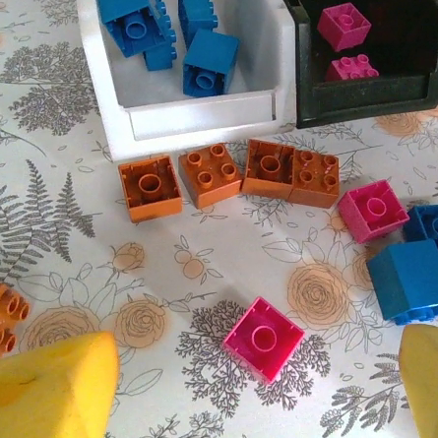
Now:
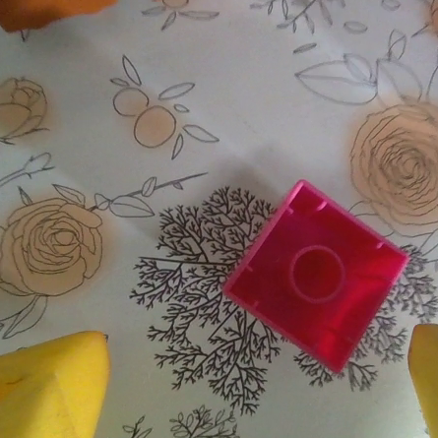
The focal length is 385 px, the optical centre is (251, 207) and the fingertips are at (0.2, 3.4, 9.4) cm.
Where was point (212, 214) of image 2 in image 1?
[218, 312]
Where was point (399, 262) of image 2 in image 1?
[300, 335]
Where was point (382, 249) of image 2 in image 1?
[293, 329]
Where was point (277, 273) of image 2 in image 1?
[246, 338]
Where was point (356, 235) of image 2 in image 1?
[282, 322]
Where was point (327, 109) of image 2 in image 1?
[276, 264]
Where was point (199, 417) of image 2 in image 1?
[204, 417]
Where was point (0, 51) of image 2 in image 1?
[126, 230]
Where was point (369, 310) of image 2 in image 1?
[286, 356]
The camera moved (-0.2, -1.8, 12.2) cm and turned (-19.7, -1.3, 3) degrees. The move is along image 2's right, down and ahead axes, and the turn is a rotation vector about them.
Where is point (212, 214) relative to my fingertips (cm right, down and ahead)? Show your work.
In image 1: (218, 312)
Lens distortion: small, but the parallax is too slight for a reliable depth
Depth by eye ≈ 10.8 cm
Right of the camera = (x - centre x) · depth / focal length = (212 - 251) · 10.8 / 385 = -1.1 cm
Down from the camera = (y - centre y) · depth / focal length = (214 - 207) · 10.8 / 385 = 0.2 cm
From the fingertips = (right, down, depth) - fingertips = (-1.1, 0.2, 10.8) - (0.2, 3.4, 9.4) = (-1.3, -3.2, 1.4) cm
Between the fingers? no
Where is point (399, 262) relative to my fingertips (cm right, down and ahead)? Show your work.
In image 1: (300, 335)
Lens distortion: small
With the camera's turn undone = (300, 335) rotated by (19.7, 1.3, -3) degrees = (309, 196)
Disparity in x = 309 - 399 = -90 px
Pixels from centre = 309 - 251 = 58 px
Depth = (focal length · move right - pixels from centre · move ahead) / disparity = (385 · (-0.2) - 58 · 12.2) / (-90) = (-77 - 707.6) / (-90) = -784.6 / (-90) = 8.7 cm
Right of the camera = (x - centre x) · depth / focal length = (399 - 251) · 8.7 / 385 = 3.3 cm
Down from the camera = (y - centre y) · depth / focal length = (262 - 207) · 8.7 / 385 = 1.2 cm
From the fingertips = (right, down, depth) - fingertips = (3.3, 1.2, 8.7) - (0.2, 3.4, 9.4) = (3.1, -2.2, -0.7) cm
Between the fingers? no
